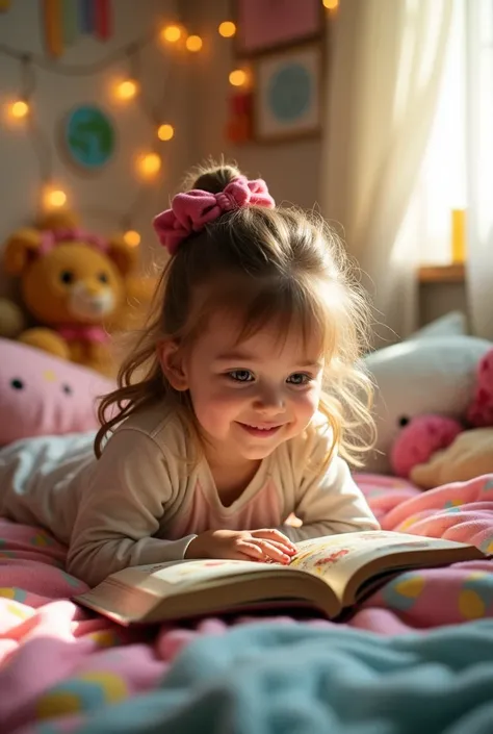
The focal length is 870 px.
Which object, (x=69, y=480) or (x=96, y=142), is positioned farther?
(x=96, y=142)

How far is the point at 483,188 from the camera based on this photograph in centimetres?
205

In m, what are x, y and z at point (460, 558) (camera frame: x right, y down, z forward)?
(0.23, 0.21, 0.95)

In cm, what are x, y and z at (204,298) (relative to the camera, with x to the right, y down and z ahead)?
(-5, -9, 109)

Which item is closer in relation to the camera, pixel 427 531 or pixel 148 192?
pixel 427 531

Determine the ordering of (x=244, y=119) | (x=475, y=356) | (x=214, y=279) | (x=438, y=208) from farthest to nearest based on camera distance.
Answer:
1. (x=244, y=119)
2. (x=438, y=208)
3. (x=475, y=356)
4. (x=214, y=279)

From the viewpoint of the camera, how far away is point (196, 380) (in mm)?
1102

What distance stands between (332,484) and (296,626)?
47 centimetres

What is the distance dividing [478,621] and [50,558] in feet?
2.08

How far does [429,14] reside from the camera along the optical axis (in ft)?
7.02

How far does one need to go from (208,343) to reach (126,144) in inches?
71.5

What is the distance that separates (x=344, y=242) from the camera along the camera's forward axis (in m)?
2.27

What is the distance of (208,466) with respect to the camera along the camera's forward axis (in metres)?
1.17

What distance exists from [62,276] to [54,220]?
0.23 metres

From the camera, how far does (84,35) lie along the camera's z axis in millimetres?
2604

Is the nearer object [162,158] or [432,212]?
[432,212]

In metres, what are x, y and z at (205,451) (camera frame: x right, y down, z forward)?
(-0.06, 0.11, 1.18)

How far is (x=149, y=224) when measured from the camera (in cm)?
280

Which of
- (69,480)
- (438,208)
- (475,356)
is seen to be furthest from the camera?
(438,208)

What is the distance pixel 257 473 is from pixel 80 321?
1.29 meters

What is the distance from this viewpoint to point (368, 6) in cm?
222

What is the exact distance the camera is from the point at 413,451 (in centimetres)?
162

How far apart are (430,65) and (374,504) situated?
1250 millimetres
